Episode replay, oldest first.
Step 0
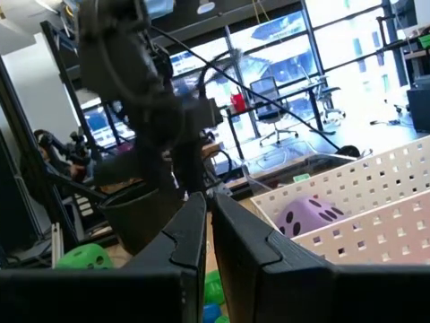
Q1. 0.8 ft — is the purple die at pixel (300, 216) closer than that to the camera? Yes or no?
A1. no

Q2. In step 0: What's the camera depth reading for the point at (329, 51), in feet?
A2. 14.0 ft from the camera.

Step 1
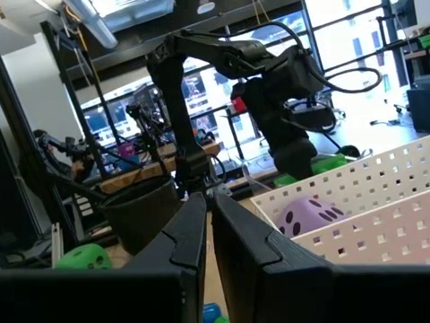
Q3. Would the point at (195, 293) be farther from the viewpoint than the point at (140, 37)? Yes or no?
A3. no

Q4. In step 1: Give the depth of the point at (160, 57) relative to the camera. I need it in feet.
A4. Roughly 2.1 ft.

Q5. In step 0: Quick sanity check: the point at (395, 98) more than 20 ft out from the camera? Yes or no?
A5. no

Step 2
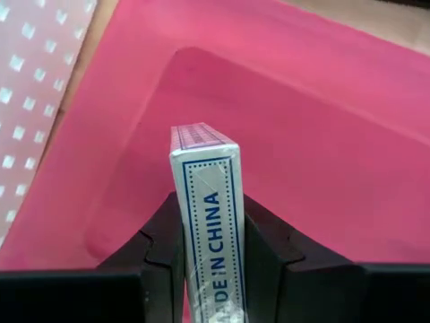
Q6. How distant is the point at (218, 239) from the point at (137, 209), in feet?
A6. Around 0.4 ft.

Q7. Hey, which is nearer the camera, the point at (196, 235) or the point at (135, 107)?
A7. The point at (196, 235).

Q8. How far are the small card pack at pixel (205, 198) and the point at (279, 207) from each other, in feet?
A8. About 0.4 ft, straight-line.

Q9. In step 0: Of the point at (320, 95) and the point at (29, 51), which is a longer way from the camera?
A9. It's the point at (320, 95).

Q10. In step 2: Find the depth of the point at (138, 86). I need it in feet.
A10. It's roughly 0.7 ft from the lens.

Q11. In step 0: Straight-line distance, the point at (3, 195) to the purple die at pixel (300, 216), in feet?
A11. My estimate is 11.6 ft.

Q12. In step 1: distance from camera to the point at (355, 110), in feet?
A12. Close to 14.3 ft.

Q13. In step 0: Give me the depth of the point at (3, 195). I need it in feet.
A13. About 9.6 ft.

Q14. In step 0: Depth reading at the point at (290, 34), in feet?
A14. Roughly 13.8 ft.

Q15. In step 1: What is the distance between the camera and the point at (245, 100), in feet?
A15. Roughly 1.6 ft from the viewpoint.

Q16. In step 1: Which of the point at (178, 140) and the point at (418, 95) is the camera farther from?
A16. It would be the point at (418, 95).

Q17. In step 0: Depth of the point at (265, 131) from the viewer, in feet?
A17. The point at (265, 131) sits about 13.5 ft away.

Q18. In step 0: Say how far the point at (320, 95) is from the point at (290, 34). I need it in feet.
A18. They're about 3.1 ft apart.

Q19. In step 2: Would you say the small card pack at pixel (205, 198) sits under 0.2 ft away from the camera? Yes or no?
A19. no

